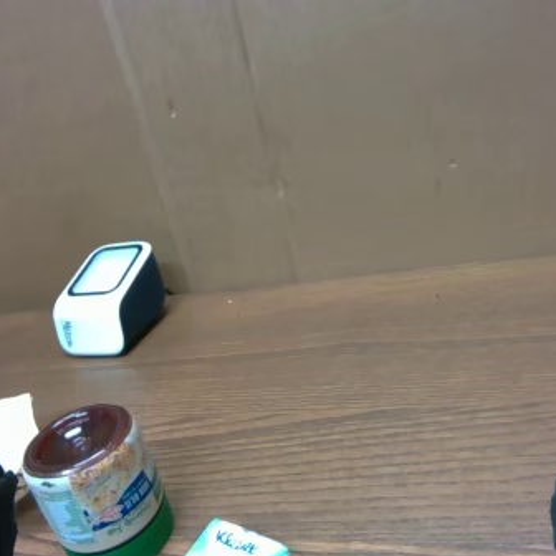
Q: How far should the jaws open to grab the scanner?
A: Approximately 117 mm
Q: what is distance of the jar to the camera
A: Approximately 291 mm
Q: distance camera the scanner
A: Approximately 571 mm
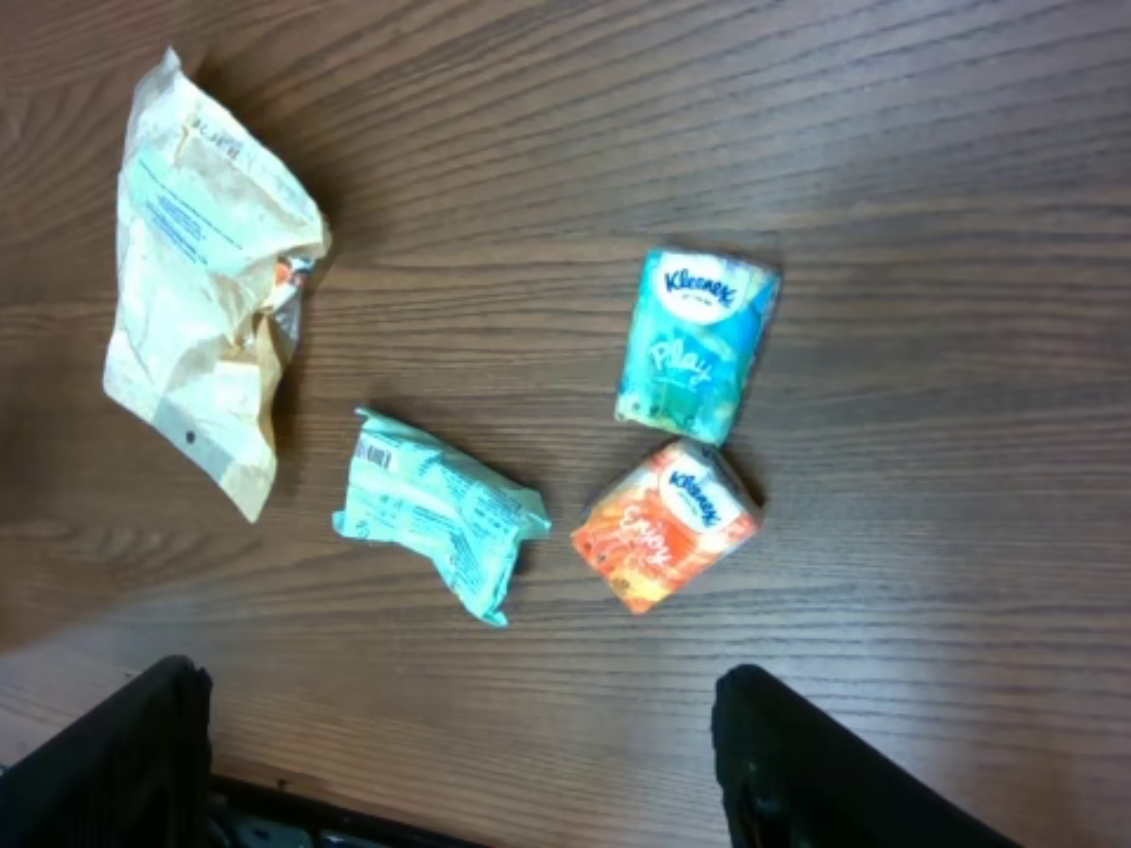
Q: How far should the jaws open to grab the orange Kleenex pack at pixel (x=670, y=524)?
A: Approximately 55 mm
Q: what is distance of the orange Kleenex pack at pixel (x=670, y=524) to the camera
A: Approximately 338 mm
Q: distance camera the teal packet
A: Approximately 390 mm
